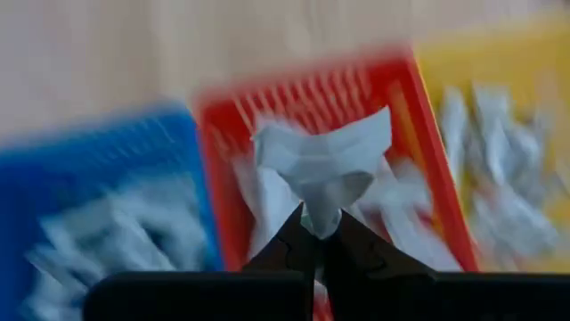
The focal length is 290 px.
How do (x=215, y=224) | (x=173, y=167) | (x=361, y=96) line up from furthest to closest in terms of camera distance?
(x=173, y=167) > (x=361, y=96) > (x=215, y=224)

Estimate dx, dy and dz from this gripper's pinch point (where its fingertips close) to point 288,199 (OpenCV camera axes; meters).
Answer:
(-0.009, 0.001, 0.048)

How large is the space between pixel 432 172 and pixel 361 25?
0.126 m

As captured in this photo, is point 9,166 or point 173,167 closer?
point 9,166

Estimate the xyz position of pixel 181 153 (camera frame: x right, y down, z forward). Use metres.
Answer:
(-0.066, -0.006, 0.183)

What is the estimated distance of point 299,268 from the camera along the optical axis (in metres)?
0.058

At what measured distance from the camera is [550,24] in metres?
0.204

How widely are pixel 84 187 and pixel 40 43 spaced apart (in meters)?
0.122

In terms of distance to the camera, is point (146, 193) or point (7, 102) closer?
point (146, 193)

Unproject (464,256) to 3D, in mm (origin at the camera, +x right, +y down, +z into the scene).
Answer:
(84, 44, 134)

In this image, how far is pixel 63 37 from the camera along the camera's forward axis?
215 mm

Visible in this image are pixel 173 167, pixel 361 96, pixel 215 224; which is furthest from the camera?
pixel 173 167

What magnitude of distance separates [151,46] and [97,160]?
0.097 m

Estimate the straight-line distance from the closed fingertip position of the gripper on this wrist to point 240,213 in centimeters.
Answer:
6.2

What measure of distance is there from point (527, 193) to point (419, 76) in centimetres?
11.0

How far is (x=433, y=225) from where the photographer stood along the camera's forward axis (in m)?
0.145

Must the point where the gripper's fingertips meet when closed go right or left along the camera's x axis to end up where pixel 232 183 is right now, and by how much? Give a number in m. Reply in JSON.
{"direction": "left", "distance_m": 0.040}

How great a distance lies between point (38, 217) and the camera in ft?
0.533

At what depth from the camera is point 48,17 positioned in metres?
0.217

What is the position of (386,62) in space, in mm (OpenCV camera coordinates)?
(51, -51, 145)

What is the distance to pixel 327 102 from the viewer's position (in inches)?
6.38

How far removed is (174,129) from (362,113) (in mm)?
106

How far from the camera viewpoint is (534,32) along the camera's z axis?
20.3 centimetres

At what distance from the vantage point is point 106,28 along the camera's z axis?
0.215 metres

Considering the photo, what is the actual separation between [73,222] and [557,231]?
0.942 ft

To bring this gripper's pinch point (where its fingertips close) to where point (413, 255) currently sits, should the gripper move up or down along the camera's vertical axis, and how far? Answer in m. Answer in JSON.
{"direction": "down", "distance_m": 0.029}

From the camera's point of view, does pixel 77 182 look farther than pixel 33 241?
Yes
